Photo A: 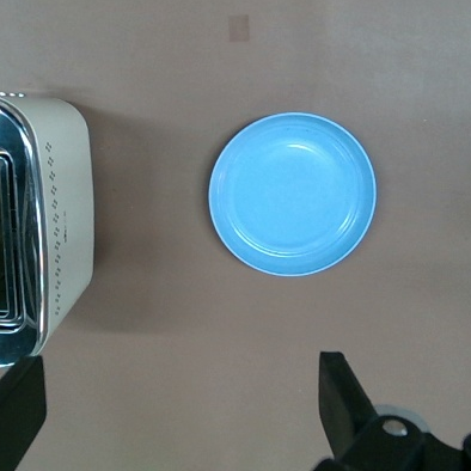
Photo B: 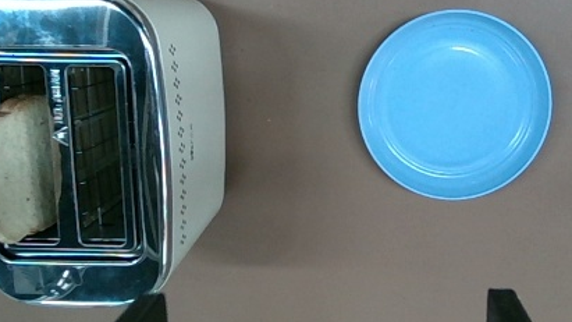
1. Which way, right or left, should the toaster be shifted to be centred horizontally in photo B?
Right
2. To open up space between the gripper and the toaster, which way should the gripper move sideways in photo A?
Right
